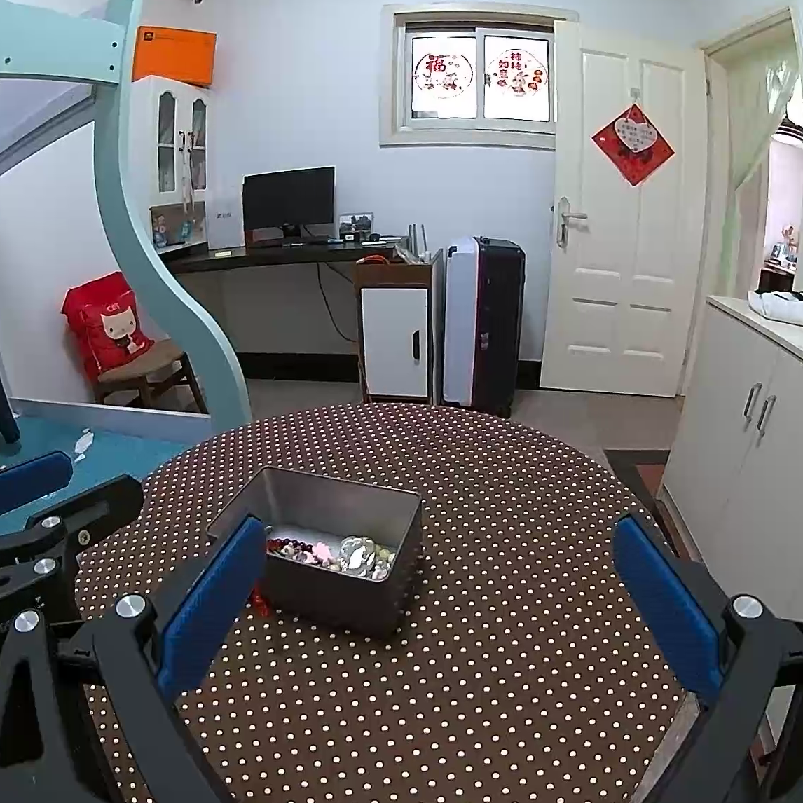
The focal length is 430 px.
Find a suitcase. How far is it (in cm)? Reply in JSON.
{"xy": [483, 269], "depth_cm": 171.2}
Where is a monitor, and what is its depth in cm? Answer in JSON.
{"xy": [289, 200], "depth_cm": 198.1}
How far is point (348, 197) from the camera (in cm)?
204.0
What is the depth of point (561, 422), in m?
2.031
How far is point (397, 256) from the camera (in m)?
1.646
